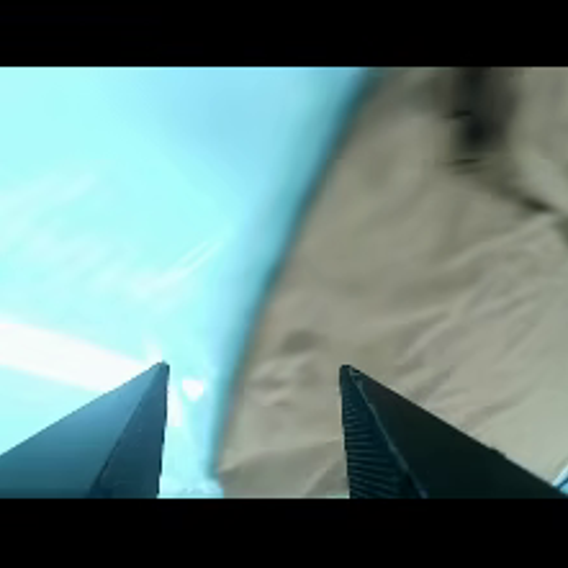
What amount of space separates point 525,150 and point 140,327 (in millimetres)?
230

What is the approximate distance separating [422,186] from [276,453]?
0.18 meters

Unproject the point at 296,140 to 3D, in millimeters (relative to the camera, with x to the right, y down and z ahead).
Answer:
(5, -58, 250)

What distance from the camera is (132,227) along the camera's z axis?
23.0 cm

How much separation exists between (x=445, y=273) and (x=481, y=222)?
3.6 cm

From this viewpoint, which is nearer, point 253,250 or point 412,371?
point 253,250

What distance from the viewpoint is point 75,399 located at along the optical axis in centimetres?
26.3

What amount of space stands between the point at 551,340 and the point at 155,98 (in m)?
0.41

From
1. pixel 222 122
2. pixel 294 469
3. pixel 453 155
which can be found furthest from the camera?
pixel 294 469

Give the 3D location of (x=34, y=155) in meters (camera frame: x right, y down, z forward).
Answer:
(-0.079, -0.041, 0.194)

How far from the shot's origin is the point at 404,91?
0.27 meters

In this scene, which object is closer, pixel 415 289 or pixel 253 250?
pixel 253 250

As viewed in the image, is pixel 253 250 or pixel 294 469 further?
pixel 294 469

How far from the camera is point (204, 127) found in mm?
223

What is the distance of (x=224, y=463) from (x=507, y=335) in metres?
0.24

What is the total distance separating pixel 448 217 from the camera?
1.110 ft

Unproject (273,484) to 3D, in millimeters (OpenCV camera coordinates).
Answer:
(-7, 131, 400)

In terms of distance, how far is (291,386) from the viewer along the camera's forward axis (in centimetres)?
34.6

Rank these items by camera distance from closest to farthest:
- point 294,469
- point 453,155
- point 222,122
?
point 222,122
point 453,155
point 294,469

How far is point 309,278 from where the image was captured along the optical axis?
0.30m

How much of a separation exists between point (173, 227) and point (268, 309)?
0.250ft

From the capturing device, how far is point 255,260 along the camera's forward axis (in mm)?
275

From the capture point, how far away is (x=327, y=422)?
15.40 inches
